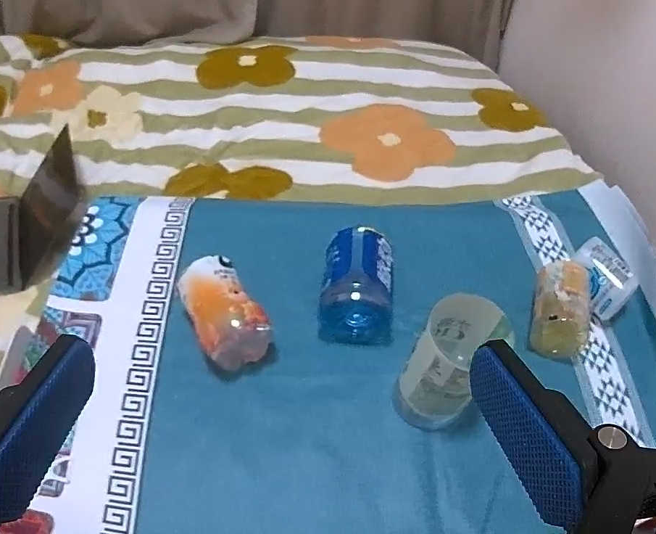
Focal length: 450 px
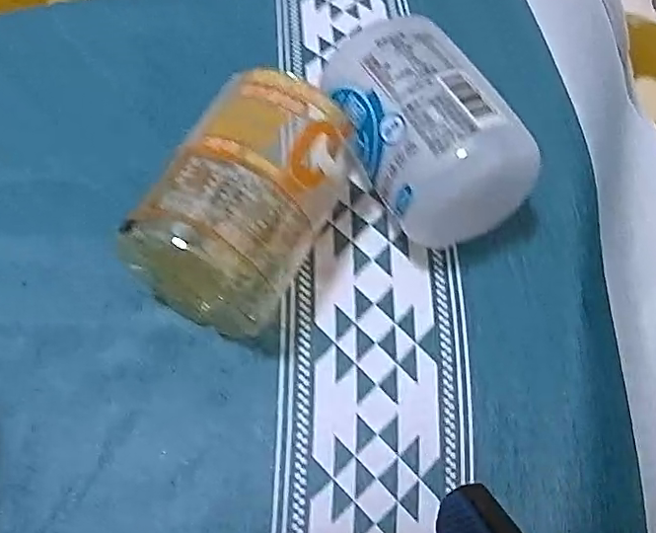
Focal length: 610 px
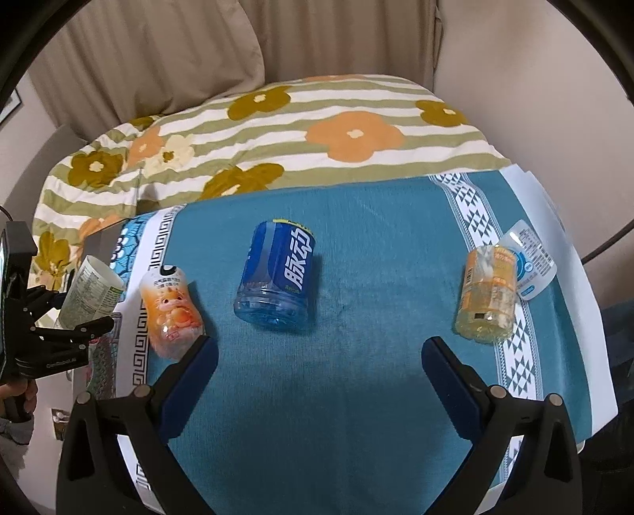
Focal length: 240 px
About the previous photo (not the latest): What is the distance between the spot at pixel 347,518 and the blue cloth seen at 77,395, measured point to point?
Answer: It comes to 11.0 cm.
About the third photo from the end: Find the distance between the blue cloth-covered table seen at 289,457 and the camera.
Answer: It's roughly 32.5 cm from the lens.
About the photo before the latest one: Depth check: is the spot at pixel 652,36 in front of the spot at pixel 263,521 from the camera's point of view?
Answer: No.
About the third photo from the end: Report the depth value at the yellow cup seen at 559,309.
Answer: 36.8 cm, roughly.
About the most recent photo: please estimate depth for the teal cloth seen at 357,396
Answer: 19.7 cm or so.
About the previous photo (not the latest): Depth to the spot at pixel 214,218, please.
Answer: 18.3 cm or so.
